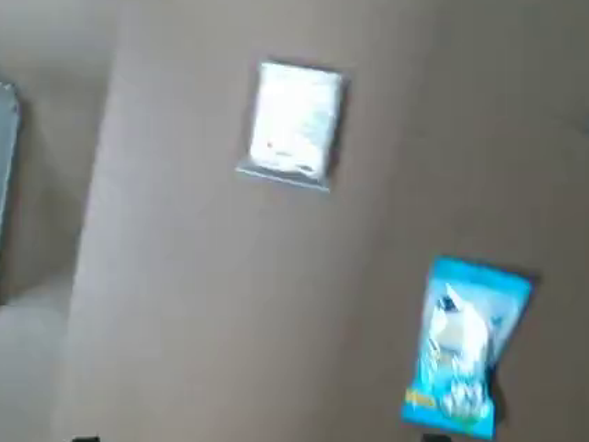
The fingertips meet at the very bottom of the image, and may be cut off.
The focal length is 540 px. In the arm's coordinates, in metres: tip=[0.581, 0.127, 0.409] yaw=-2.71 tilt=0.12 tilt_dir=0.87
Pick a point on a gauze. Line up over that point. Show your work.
Gauze: at (295, 123)
Spot straight below the gripper: (331, 240)
Offset right in the picture ≈ -0.032 m
Offset up in the picture ≈ 0.116 m
Picture right, in the arm's axes = (cos(yaw), sin(yaw)) = (cos(-2.71), sin(-2.71)) = (-0.908, -0.418)
Picture up, in the arm's axes = (-sin(yaw), cos(yaw)) = (0.418, -0.908)
Move = offset right * picture right + offset up * picture up = -0.032 * (-0.908, -0.418) + 0.116 * (0.418, -0.908) = (0.078, -0.092) m
Target = tip + move = (0.581, 0.127) + (0.078, -0.092) = (0.659, 0.035) m
Distance to move = sqrt(0.078^2 + (-0.092)^2) = 0.121 m
Lined up already (within 0.02 m)? 0.121 >= 0.02, so no
